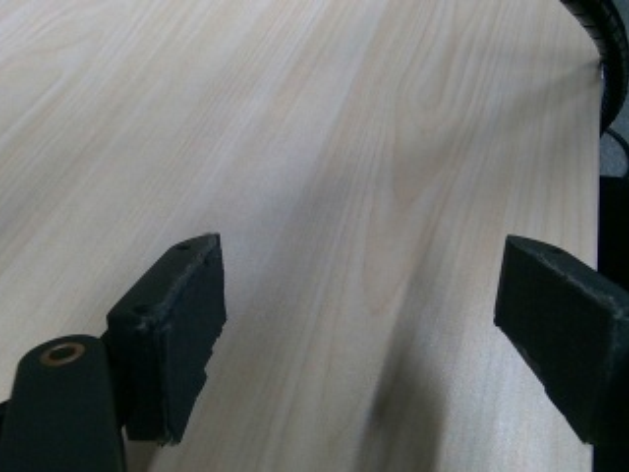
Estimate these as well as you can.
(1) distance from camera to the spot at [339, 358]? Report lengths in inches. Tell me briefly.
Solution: The depth is 5.0 inches.
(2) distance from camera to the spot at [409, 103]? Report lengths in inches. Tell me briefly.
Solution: The depth is 7.1 inches.
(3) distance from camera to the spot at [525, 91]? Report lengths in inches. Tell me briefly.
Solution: The depth is 7.3 inches.
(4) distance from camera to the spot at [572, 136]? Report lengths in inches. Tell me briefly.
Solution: The depth is 6.8 inches.
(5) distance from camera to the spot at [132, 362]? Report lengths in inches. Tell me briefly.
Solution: The depth is 2.7 inches.
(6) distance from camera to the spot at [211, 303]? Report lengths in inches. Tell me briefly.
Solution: The depth is 3.6 inches.
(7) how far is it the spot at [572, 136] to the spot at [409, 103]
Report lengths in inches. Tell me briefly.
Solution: approx 2.7 inches
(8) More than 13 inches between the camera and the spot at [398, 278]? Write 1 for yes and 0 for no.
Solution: 0
